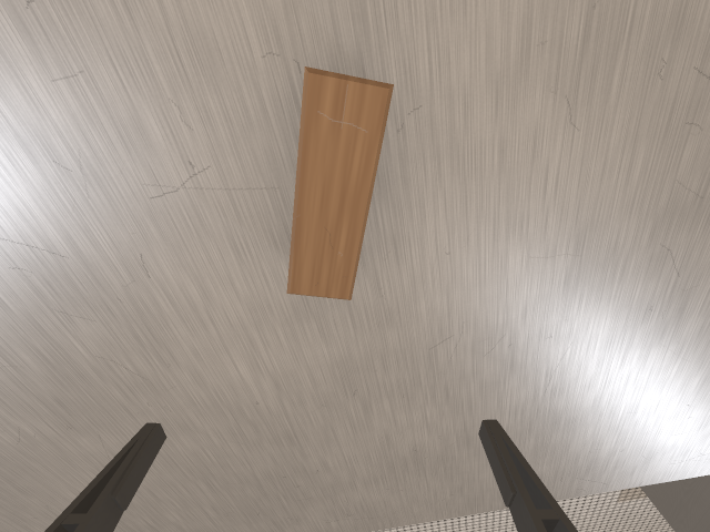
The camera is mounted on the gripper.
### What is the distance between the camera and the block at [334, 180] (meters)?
~0.10 meters.

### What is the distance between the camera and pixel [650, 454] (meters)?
~0.26 meters.

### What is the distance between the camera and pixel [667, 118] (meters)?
~0.13 meters.

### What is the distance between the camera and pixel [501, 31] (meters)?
~0.11 meters.

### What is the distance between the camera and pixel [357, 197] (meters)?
~0.11 meters.

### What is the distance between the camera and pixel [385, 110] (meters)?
~0.09 meters.

